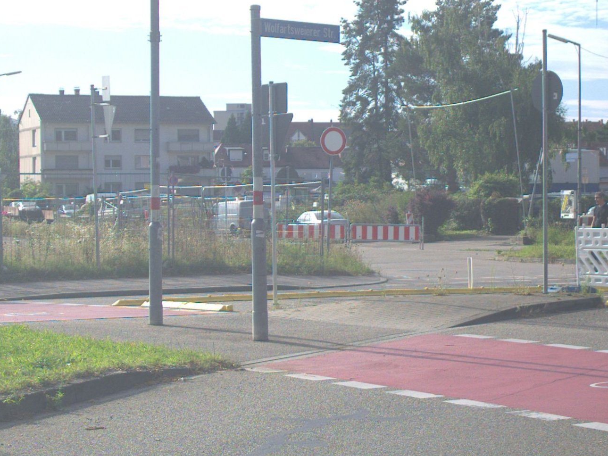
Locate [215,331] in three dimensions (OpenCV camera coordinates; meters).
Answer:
(-1.02, 1.19, 18.69)

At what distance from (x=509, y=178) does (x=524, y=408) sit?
6257 centimetres

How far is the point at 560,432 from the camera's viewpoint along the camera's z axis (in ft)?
36.2

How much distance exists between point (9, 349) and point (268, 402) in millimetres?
3425

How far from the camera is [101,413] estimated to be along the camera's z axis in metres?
11.6

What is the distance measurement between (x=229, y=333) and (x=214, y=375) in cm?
426

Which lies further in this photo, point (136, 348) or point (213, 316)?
point (213, 316)

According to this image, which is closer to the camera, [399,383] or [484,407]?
[484,407]

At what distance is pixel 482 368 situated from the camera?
14.8 meters

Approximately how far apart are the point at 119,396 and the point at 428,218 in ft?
186

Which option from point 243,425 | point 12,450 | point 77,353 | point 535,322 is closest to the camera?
point 12,450

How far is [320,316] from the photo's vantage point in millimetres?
20933

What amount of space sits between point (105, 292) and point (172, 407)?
15.3 m

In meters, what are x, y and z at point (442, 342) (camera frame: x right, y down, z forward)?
(1.49, 1.23, 17.49)

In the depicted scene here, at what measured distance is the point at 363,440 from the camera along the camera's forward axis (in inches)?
411

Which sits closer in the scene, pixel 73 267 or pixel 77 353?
pixel 77 353

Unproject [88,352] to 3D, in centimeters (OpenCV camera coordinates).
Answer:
(-201, 116, 1509)

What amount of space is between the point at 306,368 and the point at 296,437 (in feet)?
14.1

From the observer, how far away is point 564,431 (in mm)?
10986

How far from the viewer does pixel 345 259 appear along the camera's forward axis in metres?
33.1

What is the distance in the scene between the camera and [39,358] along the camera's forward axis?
14.0 metres

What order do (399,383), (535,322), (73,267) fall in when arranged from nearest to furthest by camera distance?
(399,383)
(535,322)
(73,267)

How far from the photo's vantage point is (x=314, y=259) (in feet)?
108
